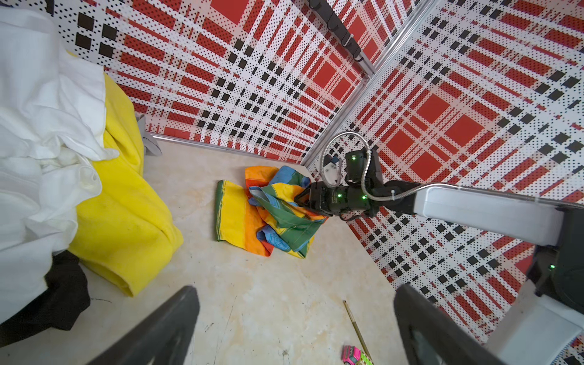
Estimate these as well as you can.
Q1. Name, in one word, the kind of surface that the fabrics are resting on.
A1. Table

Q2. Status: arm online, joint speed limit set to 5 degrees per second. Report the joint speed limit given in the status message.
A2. The joint speed limit is 5 degrees per second.

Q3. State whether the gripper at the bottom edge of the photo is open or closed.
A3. The gripper is open.

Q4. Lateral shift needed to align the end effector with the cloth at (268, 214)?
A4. Left: 5.6 centimetres.

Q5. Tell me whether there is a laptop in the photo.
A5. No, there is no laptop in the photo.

